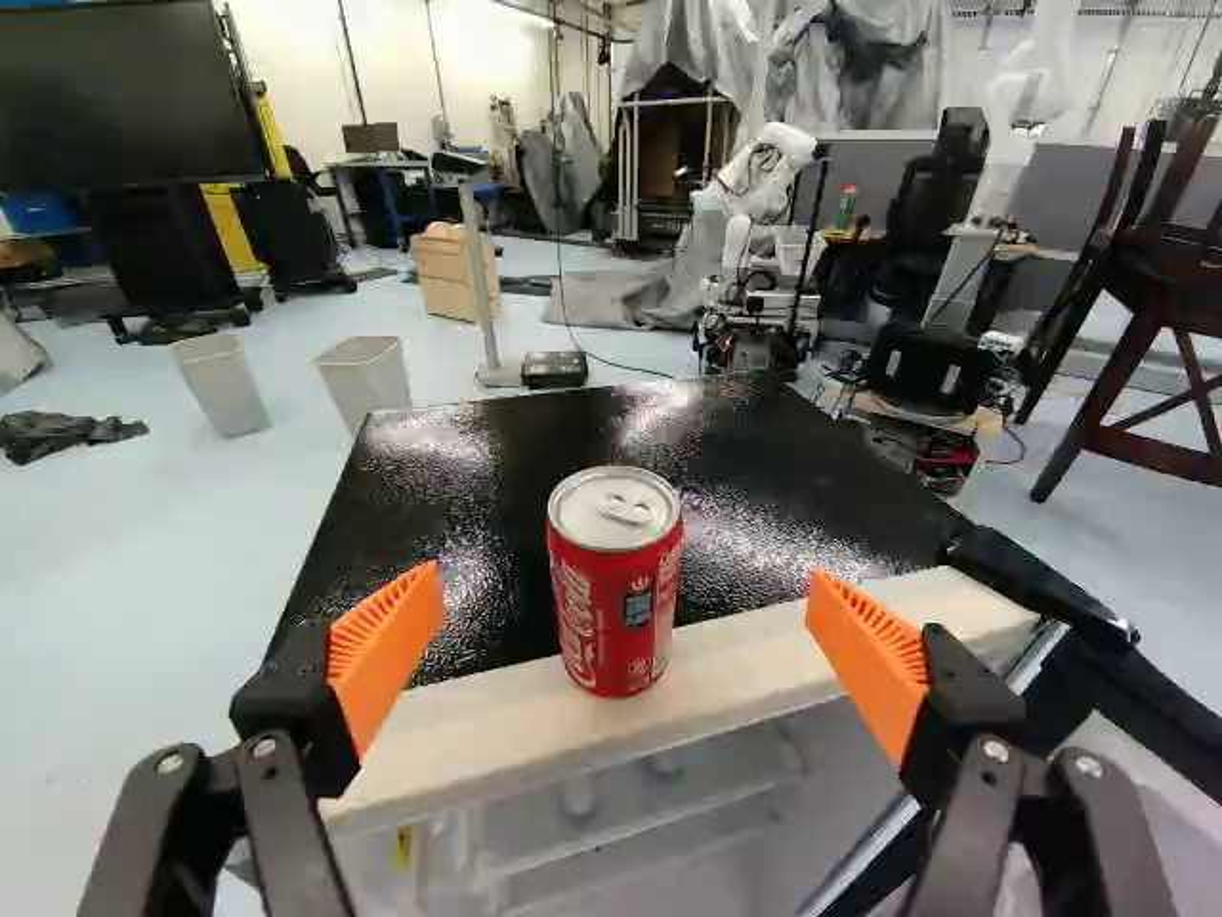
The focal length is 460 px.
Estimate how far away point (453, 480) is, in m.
0.381
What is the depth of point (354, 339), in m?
1.938
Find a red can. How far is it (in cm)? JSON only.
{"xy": [613, 514], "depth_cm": 18.4}
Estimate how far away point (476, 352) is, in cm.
290.7
